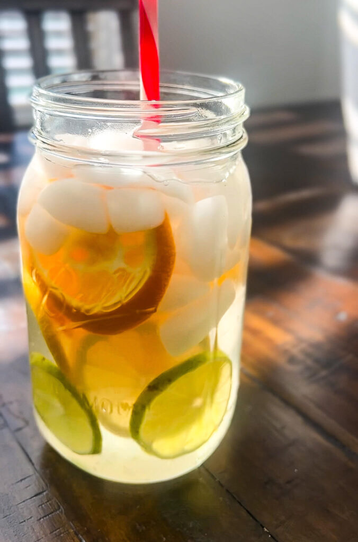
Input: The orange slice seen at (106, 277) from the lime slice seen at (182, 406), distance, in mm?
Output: 67 millimetres
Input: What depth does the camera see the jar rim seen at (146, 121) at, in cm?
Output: 31.2 centimetres
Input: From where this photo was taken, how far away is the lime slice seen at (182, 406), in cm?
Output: 33.9 centimetres
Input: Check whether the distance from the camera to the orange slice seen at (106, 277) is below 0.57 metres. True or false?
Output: true
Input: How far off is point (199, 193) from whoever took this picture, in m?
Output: 0.323 metres
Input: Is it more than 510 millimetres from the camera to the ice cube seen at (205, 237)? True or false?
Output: false
